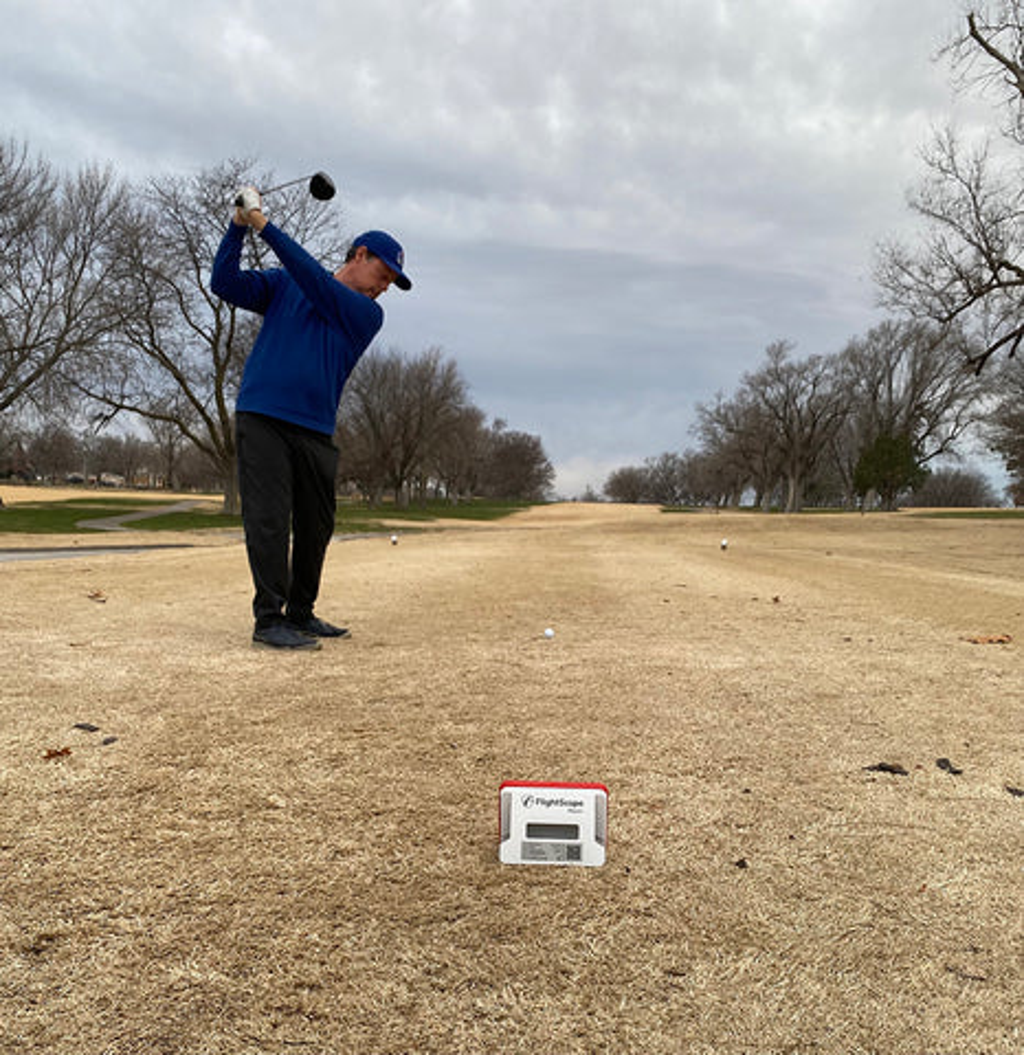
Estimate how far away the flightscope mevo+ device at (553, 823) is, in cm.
170.9
